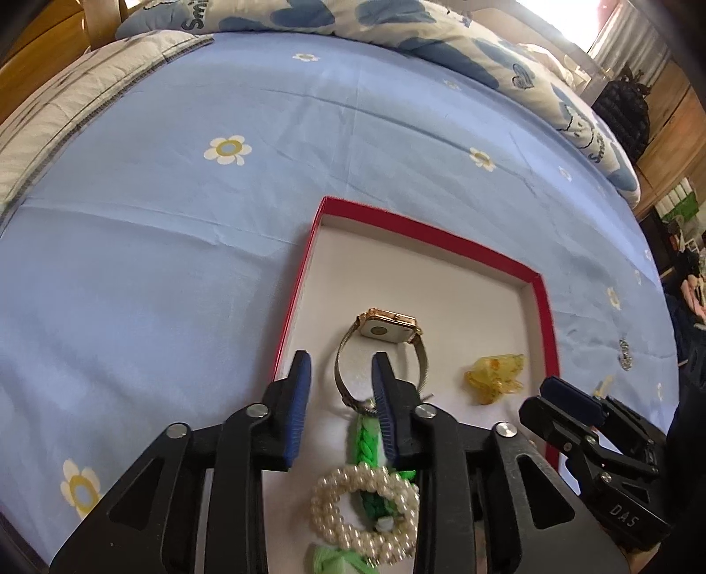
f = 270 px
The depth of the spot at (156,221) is 0.170m.
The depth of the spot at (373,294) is 0.183m.
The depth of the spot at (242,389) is 0.138m.
